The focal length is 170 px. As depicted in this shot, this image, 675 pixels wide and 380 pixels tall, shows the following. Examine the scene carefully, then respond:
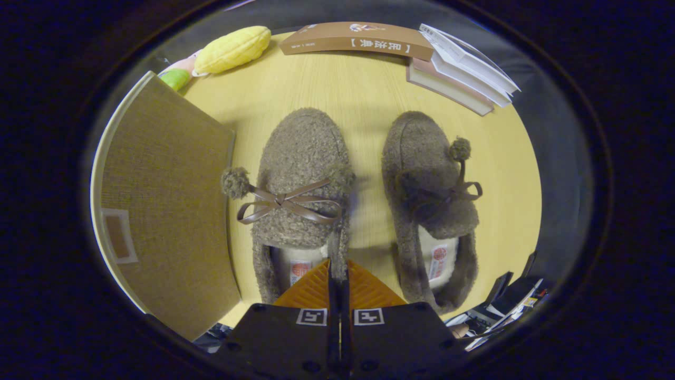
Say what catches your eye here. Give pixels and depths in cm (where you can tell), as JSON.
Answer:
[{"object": "storage box", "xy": [164, 211]}, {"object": "brown book", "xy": [358, 40]}, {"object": "yellow corn-shaped toy", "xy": [232, 48]}, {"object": "yellow table", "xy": [369, 95], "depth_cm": 20.4}]

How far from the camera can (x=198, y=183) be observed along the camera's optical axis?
125 millimetres

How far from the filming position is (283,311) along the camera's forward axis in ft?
0.20

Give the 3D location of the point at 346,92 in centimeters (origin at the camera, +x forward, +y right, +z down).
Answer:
(20.2, 0.7, -16.8)

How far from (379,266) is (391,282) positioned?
0.03 meters

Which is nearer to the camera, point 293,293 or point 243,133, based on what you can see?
point 293,293

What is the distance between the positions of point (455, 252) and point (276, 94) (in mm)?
325

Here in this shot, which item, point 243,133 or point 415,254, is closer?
point 415,254

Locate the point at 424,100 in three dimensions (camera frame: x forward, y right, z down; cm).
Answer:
(21.1, 13.2, -17.5)

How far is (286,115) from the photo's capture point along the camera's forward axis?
7.49 inches

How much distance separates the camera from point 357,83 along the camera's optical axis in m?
0.21

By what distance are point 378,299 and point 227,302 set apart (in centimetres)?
18.4

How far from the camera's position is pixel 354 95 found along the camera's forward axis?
20.2cm

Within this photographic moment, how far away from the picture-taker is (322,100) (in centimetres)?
19.7

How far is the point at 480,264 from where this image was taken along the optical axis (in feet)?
0.60

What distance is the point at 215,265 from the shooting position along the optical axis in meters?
0.14

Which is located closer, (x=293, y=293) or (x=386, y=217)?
(x=293, y=293)

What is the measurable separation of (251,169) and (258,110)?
100 mm
